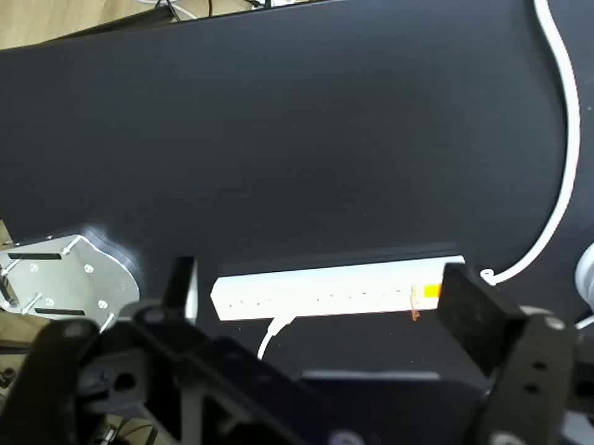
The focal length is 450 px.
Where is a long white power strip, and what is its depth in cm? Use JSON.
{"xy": [393, 286], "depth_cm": 56.0}
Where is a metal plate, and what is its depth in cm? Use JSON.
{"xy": [68, 282], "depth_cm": 72.0}
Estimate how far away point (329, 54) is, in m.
0.466
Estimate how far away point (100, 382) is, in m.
0.111
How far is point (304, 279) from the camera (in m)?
0.597
